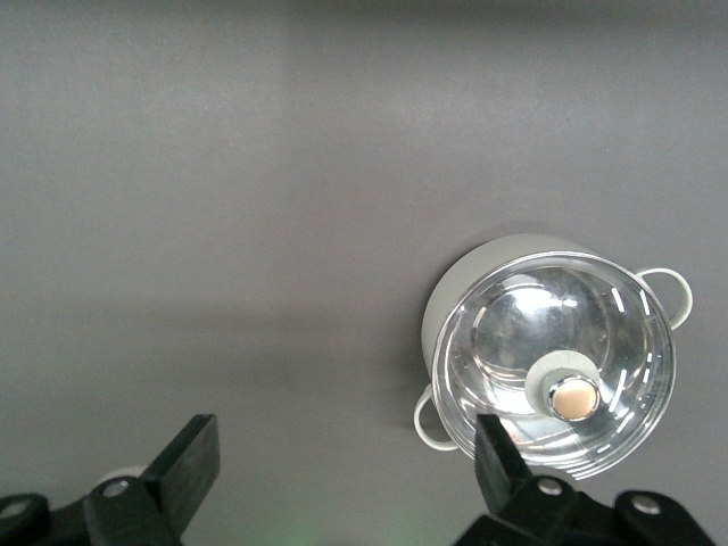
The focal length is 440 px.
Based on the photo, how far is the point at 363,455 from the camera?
0.61m

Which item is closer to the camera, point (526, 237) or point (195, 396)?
point (526, 237)

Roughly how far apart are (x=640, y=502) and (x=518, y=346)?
17.69 inches

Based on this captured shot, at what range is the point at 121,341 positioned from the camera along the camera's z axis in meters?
0.60

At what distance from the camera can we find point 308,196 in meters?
0.55

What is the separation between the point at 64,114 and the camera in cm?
54.2

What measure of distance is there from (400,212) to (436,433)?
0.29 m

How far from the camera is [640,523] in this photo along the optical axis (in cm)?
9.1

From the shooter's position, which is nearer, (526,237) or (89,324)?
(526,237)

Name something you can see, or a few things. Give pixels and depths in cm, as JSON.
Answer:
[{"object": "green pot", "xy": [546, 360], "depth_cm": 40.4}]

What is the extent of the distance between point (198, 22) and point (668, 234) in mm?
620

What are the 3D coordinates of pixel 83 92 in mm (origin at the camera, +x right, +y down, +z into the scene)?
(-348, -224, 535)

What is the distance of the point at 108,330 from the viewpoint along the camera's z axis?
59.6cm

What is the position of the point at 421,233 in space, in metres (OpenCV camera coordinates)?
(0.068, -0.051, 0.550)

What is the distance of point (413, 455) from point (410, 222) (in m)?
0.32

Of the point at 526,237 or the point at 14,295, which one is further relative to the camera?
the point at 14,295

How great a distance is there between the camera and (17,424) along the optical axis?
2.063ft

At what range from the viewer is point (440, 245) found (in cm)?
55.2
